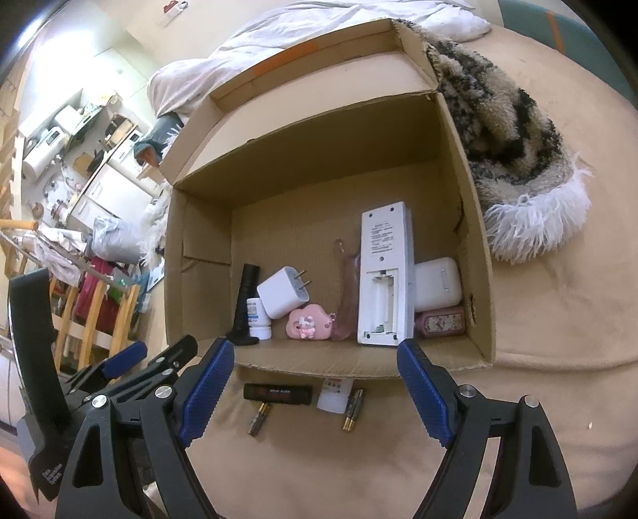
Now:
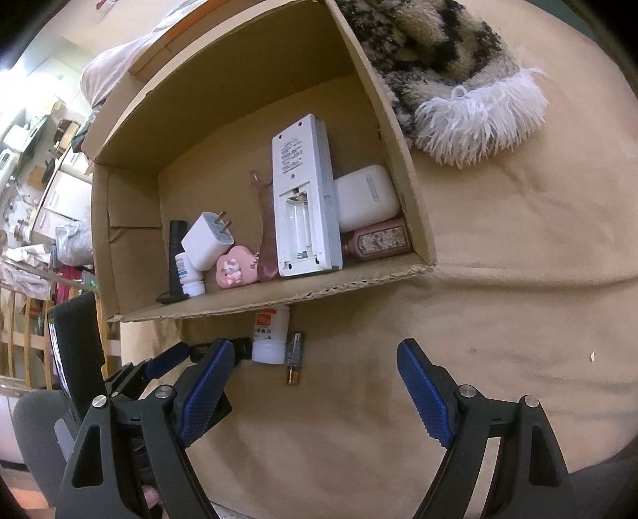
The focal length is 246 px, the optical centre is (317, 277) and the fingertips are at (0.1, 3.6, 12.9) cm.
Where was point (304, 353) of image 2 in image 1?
[363, 406]
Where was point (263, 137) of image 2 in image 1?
[346, 205]
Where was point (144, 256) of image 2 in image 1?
[211, 290]
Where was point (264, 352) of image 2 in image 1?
[329, 402]
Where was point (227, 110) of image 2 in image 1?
[317, 172]
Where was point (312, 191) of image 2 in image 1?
[400, 278]
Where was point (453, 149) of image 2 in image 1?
[510, 251]
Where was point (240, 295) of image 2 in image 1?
[315, 352]
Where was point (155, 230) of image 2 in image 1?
[224, 266]
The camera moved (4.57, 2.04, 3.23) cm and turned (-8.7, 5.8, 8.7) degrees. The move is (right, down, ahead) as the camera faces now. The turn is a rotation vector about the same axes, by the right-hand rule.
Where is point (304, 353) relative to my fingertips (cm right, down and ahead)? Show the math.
Match in image 1: (363, 406)
Lens distortion: too large to triangulate
Estimated depth ≈ 18.3 cm
Right of the camera ≈ -1.0 cm
Down from the camera ≈ 5.8 cm
Offset = (right, down, depth) - fingertips = (-1.0, 5.8, 18.3) - (0.1, 3.6, 12.9) = (-1.1, 2.2, 5.4) cm
Between the fingers? no
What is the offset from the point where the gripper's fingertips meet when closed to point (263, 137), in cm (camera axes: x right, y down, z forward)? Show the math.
Match in image 1: (346, 205)
Lens distortion: too large to triangulate
Estimated depth ≈ 20.2 cm
Right of the camera ≈ -5.1 cm
Down from the camera ≈ -13.2 cm
Offset = (right, down, depth) - fingertips = (-5.1, -13.2, 20.2) - (0.1, 3.6, 12.9) = (-5.2, -16.8, 7.3) cm
Between the fingers? no
